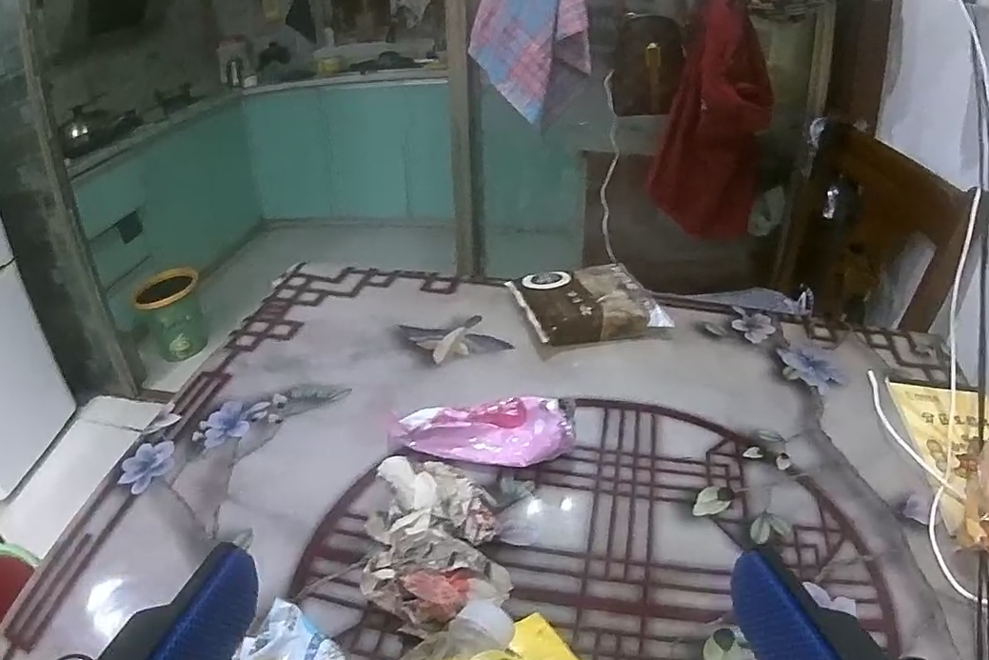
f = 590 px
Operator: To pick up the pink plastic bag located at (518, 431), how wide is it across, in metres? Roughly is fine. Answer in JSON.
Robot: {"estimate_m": 0.05}
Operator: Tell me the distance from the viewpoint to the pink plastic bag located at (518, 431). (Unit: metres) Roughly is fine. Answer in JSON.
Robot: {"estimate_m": 0.47}
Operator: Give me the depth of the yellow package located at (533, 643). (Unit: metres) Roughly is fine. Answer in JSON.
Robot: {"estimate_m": 0.31}
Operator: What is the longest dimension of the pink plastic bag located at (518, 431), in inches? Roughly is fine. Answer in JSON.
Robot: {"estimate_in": 5}
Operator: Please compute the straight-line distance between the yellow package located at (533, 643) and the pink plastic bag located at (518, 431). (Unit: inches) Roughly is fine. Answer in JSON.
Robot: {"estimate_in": 8}
